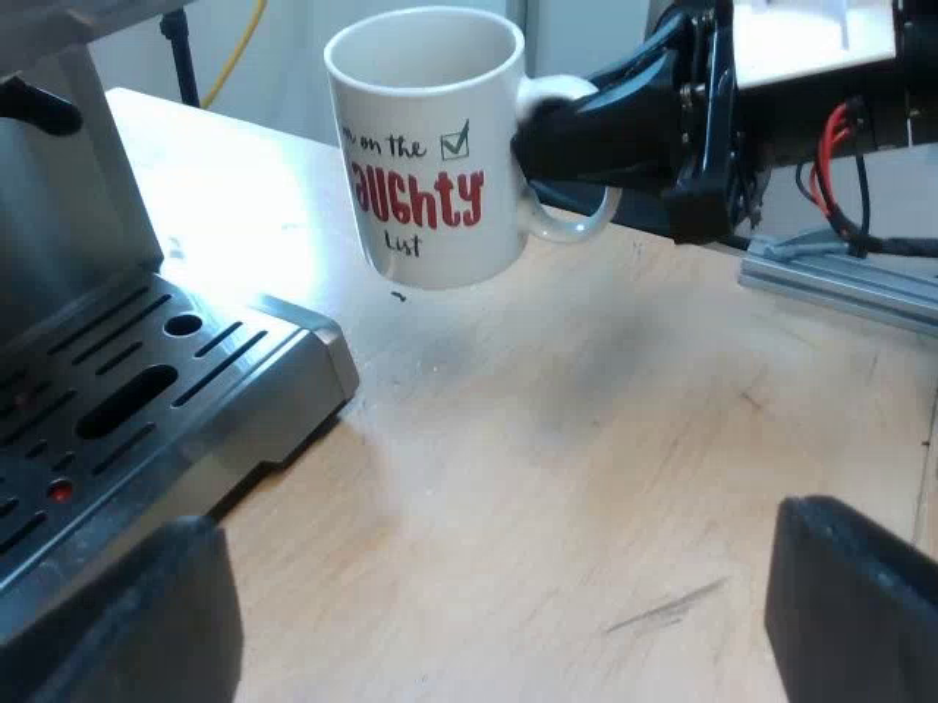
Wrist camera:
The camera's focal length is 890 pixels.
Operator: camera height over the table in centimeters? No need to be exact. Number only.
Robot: 33
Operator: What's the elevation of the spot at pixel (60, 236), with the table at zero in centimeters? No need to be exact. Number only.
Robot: 10
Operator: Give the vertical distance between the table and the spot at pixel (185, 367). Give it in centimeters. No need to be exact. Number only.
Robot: 6
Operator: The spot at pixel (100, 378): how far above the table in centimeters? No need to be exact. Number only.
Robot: 6
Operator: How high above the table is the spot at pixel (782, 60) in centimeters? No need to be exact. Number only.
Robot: 22
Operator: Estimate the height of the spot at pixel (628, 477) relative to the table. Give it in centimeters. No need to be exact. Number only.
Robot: 0
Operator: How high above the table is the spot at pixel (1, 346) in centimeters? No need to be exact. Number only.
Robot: 6
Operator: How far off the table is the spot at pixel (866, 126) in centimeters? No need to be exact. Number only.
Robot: 20
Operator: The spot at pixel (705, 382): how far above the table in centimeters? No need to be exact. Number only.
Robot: 0
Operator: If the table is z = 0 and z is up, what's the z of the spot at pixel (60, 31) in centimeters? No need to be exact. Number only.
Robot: 23
